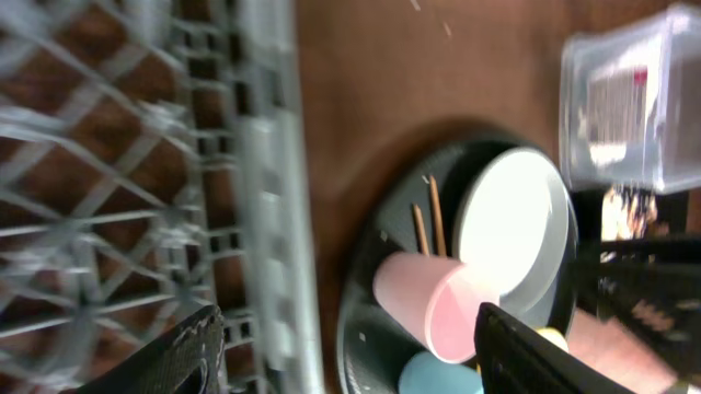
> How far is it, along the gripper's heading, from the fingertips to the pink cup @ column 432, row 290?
12.8 centimeters
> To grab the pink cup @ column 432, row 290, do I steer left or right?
right
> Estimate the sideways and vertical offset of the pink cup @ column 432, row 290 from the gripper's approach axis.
right: 5.8 centimeters, down: 9.9 centimeters
